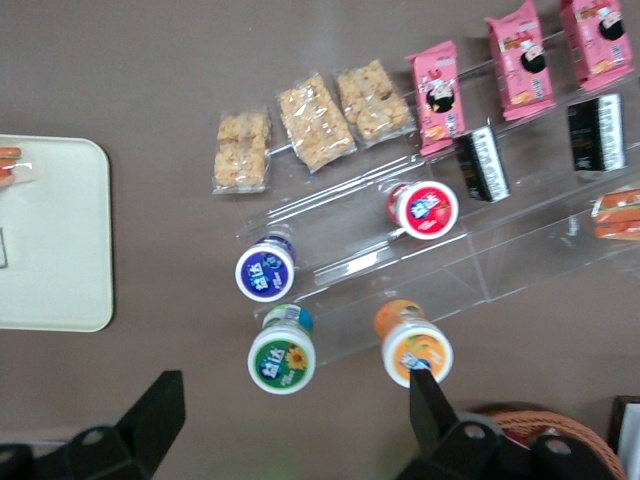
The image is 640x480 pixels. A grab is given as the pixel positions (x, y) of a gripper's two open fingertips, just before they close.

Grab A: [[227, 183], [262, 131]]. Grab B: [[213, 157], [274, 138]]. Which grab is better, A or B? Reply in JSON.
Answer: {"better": "B", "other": "too_narrow"}

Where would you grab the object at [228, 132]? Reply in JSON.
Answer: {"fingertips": [[212, 152], [277, 153]]}

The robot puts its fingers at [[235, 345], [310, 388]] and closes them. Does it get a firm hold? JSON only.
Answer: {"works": true}

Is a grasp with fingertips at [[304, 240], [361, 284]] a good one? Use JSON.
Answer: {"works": false, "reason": "off_balance"}

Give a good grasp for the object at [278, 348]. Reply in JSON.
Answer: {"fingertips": [[253, 318], [325, 358]]}

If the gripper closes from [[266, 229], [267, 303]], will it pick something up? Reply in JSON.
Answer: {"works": false, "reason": "blocked"}

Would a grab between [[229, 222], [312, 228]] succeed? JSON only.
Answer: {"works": false, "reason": "slips"}

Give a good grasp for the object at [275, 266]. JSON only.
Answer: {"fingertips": [[234, 268], [302, 265]]}

